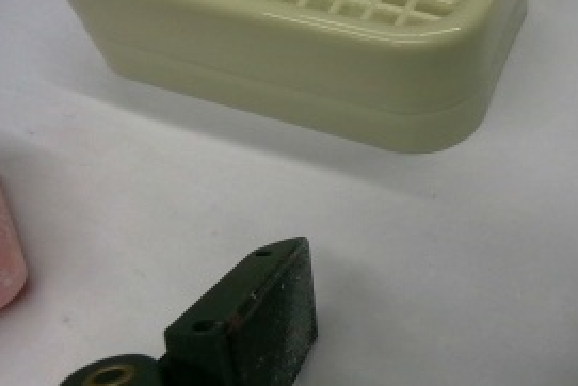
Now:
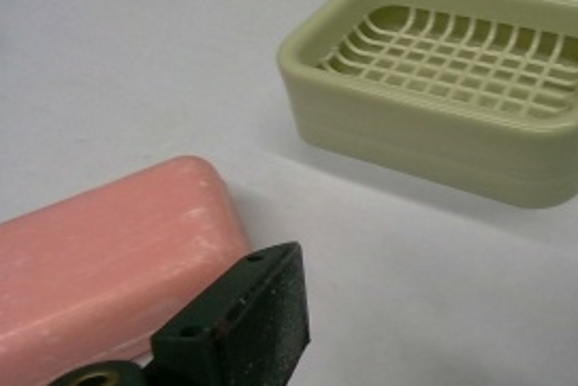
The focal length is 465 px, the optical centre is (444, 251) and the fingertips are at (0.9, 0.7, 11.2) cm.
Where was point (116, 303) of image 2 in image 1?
out of view
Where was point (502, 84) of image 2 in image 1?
out of view
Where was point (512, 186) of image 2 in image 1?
[387, 124]
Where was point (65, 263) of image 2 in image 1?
out of view
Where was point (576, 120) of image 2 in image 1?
[463, 24]
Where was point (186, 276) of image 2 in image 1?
out of view
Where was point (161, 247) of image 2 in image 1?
out of view
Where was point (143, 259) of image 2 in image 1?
out of view
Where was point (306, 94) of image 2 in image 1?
[108, 6]
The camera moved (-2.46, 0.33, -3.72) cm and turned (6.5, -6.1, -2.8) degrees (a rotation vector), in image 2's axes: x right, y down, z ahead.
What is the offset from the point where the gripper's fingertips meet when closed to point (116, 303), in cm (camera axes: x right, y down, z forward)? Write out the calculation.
Match in image 1: out of view, so can't triangulate
Depth ~ 12.3 cm
Right of the camera = (x - centre x) * depth / focal length = (116 - 444) * 12.3 / 465 = -8.7 cm
Down from the camera = (y - centre y) * depth / focal length = (303 - 251) * 12.3 / 465 = 1.4 cm
Offset = (right, down, depth) - fingertips = (-8.7, 1.4, 12.3) - (0.9, 0.7, 11.2) = (-9.6, 0.7, 1.1) cm
If I closed now, would that point be between the fingertips? no
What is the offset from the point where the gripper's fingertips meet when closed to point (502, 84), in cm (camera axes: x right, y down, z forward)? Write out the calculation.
Match in image 1: out of view, so can't triangulate
Depth ~ 18.0 cm
Right of the camera = (x - centre x) * depth / focal length = (502 - 444) * 18.0 / 465 = 2.2 cm
Down from the camera = (y - centre y) * depth / focal length = (84 - 251) * 18.0 / 465 = -6.5 cm
Offset = (right, down, depth) - fingertips = (2.2, -6.5, 18.0) - (0.9, 0.7, 11.2) = (1.3, -7.2, 6.8) cm
If I closed now, would that point be between the fingertips? no
